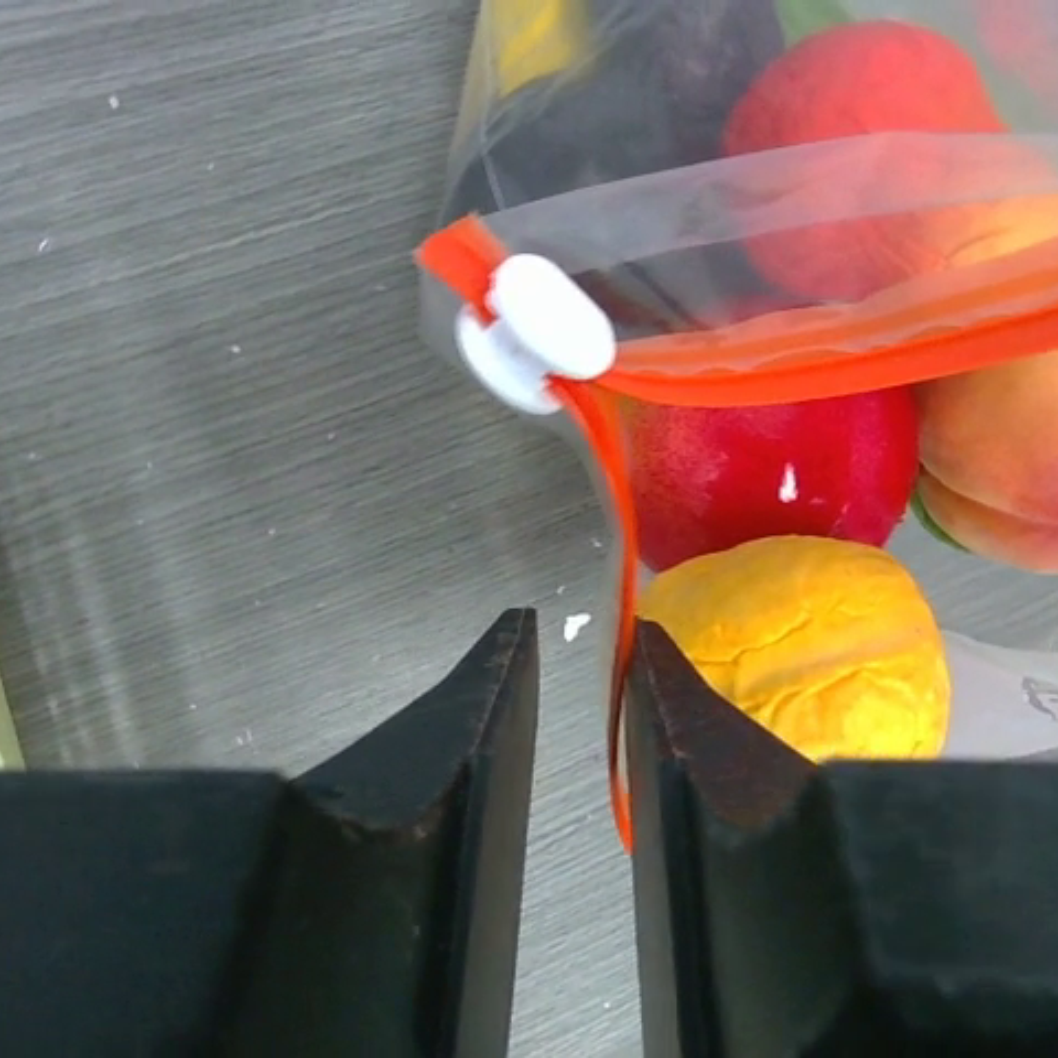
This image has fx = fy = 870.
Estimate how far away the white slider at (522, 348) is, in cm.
9.7
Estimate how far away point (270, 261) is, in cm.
24.5
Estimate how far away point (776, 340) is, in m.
0.097
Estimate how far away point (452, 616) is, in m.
0.271
